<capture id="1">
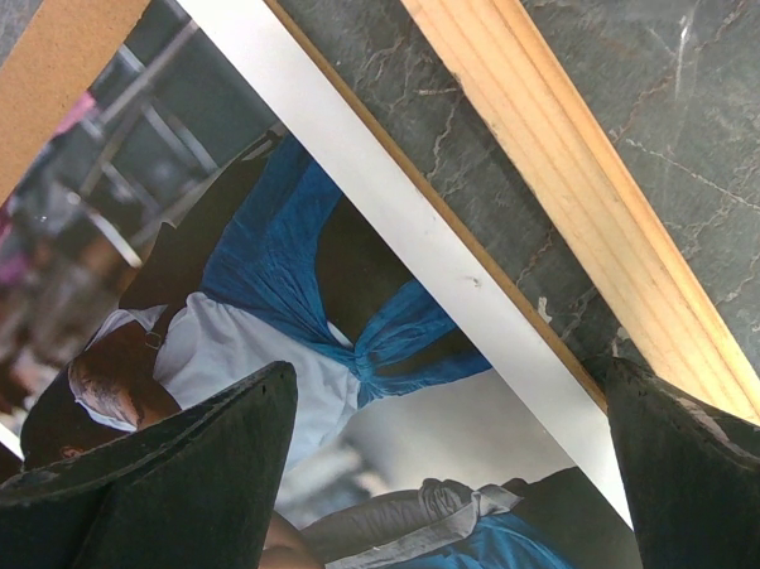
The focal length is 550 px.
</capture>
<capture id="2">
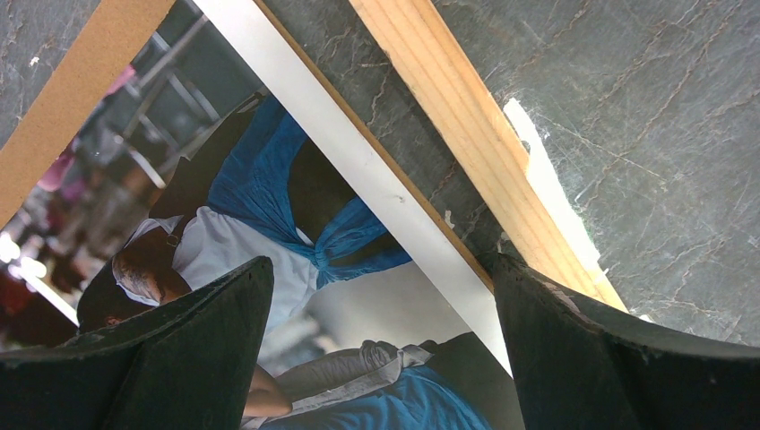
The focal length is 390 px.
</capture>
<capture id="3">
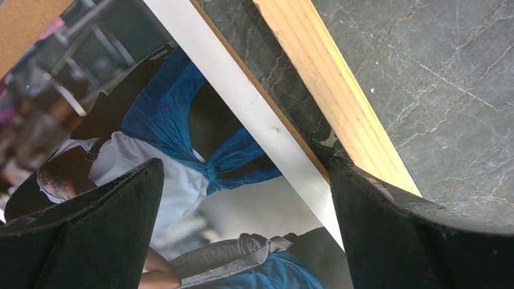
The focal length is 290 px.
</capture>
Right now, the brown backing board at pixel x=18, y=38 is 4.7 inches from the gripper tips.
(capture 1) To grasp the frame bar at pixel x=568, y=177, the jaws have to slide right.
